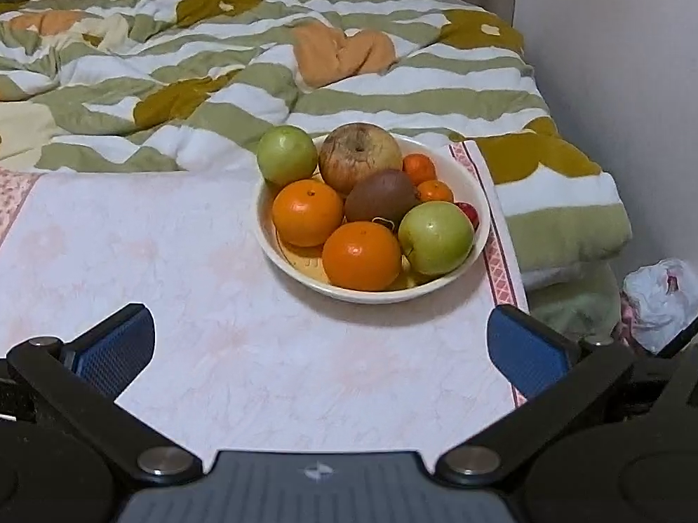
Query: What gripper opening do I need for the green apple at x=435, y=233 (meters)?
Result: Roughly 0.054 meters.
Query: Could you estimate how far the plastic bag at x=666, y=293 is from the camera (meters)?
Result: Roughly 0.692 meters.
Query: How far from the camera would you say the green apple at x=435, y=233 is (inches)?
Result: Roughly 14.6 inches.
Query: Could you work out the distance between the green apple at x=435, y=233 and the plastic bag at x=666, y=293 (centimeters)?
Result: Roughly 58.9 centimeters.
